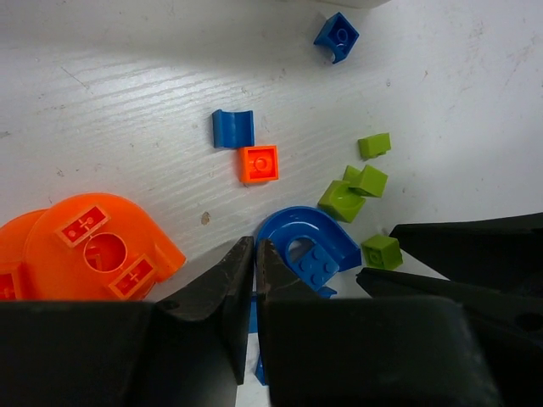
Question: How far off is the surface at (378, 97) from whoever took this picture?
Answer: ~187 millimeters

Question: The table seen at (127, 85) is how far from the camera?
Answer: ~130 millimeters

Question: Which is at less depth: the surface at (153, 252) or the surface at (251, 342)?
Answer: The surface at (153, 252)

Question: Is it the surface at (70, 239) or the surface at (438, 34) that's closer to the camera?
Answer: The surface at (70, 239)

